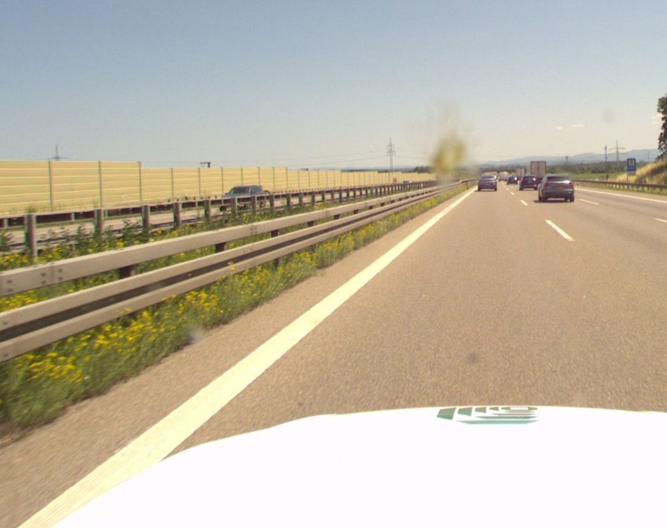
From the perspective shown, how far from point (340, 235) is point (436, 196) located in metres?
20.7

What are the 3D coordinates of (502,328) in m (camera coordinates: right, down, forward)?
(1.68, 0.64, 5.97)

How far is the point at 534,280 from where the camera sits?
8.53 m

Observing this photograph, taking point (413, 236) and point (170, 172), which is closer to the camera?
point (413, 236)

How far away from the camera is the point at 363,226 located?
1561cm

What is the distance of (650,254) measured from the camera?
10.6 m

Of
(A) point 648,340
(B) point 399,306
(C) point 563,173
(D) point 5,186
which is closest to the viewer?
(A) point 648,340

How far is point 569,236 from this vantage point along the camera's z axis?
14136 mm

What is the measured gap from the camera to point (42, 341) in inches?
196

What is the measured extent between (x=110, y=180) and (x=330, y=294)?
147 feet

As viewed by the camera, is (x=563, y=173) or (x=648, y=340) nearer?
(x=648, y=340)

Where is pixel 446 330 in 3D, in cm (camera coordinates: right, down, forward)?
(113, 64, 601)

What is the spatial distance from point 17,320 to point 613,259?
8801mm

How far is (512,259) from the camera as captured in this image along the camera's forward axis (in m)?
10.7

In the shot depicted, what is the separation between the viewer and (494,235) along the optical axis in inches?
587

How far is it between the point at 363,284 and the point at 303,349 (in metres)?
3.30

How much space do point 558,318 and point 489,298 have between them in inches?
53.3

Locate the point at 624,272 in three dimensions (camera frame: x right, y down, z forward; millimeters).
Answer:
(4432, 193, 8765)

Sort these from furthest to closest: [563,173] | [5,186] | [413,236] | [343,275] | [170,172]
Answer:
1. [170,172]
2. [5,186]
3. [563,173]
4. [413,236]
5. [343,275]

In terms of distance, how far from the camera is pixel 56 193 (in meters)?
44.6

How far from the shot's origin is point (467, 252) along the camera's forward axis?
39.8ft

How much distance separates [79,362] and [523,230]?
1309 cm

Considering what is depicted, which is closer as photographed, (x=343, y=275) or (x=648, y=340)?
(x=648, y=340)
